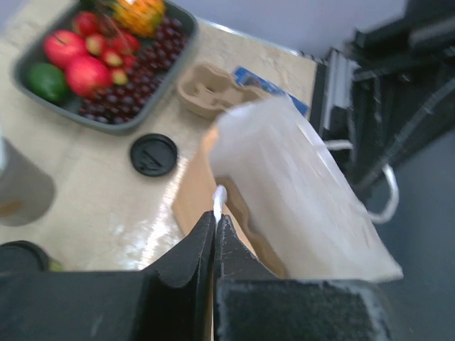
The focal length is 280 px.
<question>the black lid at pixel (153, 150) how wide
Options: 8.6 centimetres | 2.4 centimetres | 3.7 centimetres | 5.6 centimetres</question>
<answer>8.6 centimetres</answer>
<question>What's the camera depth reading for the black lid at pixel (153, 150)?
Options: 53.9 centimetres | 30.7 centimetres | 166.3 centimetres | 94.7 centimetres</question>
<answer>53.9 centimetres</answer>
